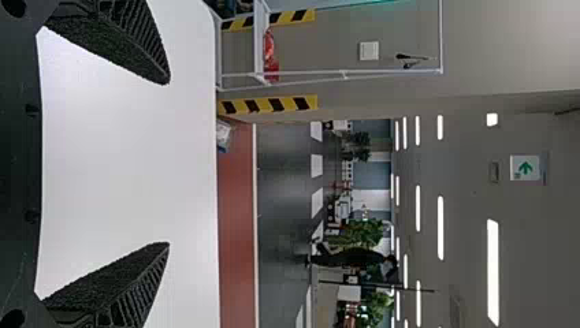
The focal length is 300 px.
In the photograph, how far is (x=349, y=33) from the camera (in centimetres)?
205.5

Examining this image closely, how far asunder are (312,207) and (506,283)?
4130mm

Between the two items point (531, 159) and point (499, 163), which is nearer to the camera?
point (531, 159)

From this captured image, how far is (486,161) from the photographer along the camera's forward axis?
12.573 feet

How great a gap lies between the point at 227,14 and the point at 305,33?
26.35 inches

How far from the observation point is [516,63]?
1795mm

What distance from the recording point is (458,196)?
4943mm

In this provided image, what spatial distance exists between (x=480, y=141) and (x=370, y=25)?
2.901m

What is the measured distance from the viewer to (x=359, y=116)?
2.631 meters

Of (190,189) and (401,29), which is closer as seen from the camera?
(190,189)

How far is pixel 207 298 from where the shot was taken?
0.583 meters

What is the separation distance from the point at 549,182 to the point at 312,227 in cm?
489.1

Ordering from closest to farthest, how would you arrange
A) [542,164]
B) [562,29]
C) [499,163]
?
[562,29]
[542,164]
[499,163]

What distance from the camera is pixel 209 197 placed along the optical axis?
1.957ft

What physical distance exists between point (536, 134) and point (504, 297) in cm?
192.6

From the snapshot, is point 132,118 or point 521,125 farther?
point 521,125

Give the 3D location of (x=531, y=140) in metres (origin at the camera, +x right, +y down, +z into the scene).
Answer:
(2.310, -0.218, 2.807)

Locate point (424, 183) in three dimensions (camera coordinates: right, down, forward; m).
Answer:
(3.410, 0.534, 7.483)

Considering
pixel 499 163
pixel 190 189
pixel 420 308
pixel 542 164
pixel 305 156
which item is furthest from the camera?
pixel 420 308

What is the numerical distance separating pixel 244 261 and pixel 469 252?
356.7cm

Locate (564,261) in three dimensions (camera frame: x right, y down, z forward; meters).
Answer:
(2.210, 0.799, 2.369)

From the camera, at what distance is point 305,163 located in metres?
6.102

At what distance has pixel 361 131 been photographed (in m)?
11.457
